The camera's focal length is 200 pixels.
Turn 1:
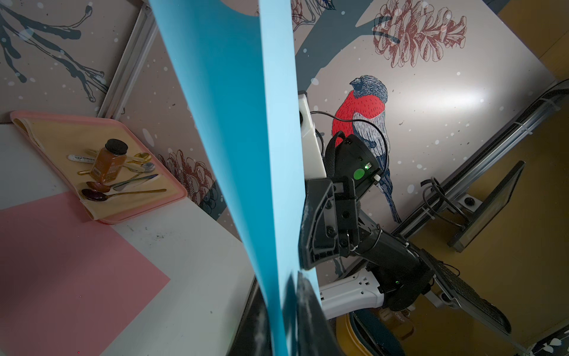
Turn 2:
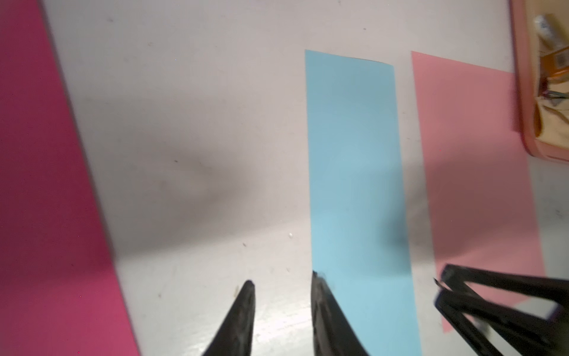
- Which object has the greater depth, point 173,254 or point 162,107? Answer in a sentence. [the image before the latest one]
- Out of point 173,254 and point 162,107, the one further from the camera is point 162,107.
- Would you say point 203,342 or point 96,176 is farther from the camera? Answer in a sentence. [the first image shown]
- Between point 96,176 and point 203,342, the one that lies farther from the camera is point 96,176.
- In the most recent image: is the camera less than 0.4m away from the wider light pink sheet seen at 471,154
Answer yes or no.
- Yes.
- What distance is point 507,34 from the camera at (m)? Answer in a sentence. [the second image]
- In camera coordinates, point 507,34 has a depth of 0.308m.
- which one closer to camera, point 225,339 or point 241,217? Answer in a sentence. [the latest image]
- From the camera's viewpoint, the closer of point 225,339 and point 241,217 is point 225,339.
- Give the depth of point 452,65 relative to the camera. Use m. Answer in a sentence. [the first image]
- Along the camera's viewing axis, point 452,65 is 0.547m out.
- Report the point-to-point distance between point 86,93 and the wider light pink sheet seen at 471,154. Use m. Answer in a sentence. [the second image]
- The distance of point 86,93 from the wider light pink sheet seen at 471,154 is about 0.391m.
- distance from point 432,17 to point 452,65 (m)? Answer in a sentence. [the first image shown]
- The 3D distance between point 432,17 and point 452,65 comes to 0.131m.
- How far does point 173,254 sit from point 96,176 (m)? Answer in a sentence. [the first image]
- A straight line from point 96,176 to point 173,254 would be 0.269m long.
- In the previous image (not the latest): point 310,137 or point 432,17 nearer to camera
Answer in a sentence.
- Looking at point 310,137 and point 432,17, what sits nearer the lens is point 310,137.
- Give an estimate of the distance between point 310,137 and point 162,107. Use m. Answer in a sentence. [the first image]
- Measured point to point, point 310,137 and point 162,107 are 0.708m apart.
